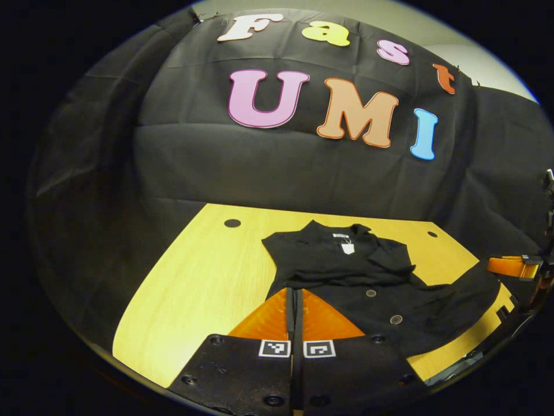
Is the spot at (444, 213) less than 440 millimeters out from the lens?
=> no
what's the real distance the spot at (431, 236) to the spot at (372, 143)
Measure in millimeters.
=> approx. 531 millimeters
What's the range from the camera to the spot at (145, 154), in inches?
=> approx. 25.0 inches
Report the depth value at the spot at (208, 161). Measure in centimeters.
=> approx. 67.1 centimeters
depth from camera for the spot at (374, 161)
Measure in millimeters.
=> approx. 657 millimeters
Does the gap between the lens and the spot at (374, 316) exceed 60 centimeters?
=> no
